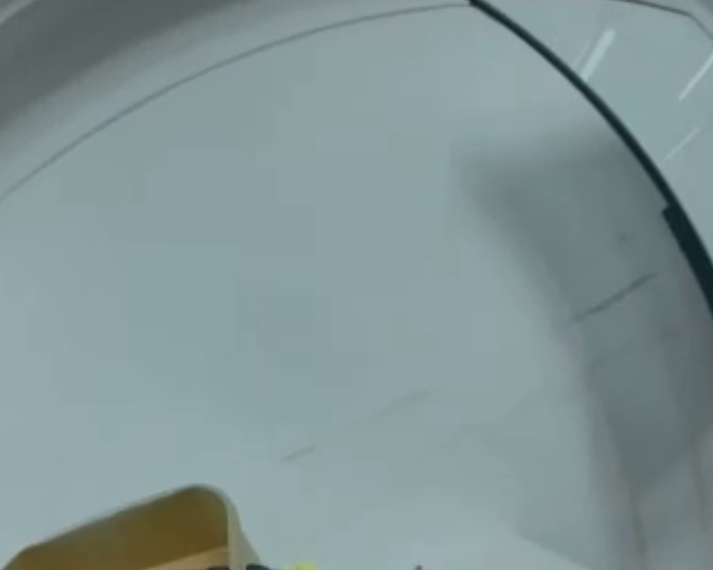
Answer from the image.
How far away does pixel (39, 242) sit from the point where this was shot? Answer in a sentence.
As far as I can tell, pixel (39, 242) is 70.6 centimetres from the camera.
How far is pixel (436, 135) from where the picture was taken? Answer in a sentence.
Pixel (436, 135) sits 91.7 centimetres from the camera.
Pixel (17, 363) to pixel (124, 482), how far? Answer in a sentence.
Going straight from pixel (17, 363) to pixel (124, 482) covers 44.1 centimetres.
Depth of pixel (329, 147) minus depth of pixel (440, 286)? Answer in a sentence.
Pixel (329, 147) is farther from the camera than pixel (440, 286) by 12.5 centimetres.
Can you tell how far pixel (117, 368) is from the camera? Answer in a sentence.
The estimated depth of pixel (117, 368) from the camera is 59.3 centimetres.
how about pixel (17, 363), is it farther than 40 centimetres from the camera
Yes
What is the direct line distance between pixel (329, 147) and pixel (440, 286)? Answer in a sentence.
Between pixel (329, 147) and pixel (440, 286), the distance is 42.4 centimetres.
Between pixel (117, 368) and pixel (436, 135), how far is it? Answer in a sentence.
Going straight from pixel (436, 135) to pixel (117, 368) covers 94.0 centimetres.
